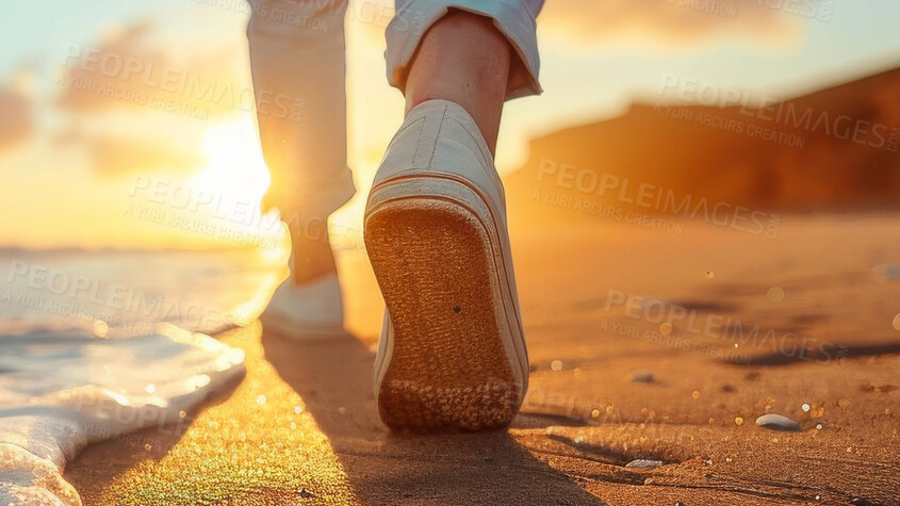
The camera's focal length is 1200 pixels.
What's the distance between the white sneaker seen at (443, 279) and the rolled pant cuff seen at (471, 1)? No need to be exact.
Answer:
Somewhere around 22 cm.
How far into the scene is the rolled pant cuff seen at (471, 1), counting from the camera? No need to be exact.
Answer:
It's about 87 cm away.
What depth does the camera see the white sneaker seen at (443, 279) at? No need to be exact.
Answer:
Close to 81 cm.
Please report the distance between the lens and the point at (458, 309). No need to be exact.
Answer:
Roughly 83 cm from the viewpoint.
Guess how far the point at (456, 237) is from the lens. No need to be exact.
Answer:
About 79 cm from the camera.
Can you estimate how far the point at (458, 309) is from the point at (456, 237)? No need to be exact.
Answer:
Around 6 cm.
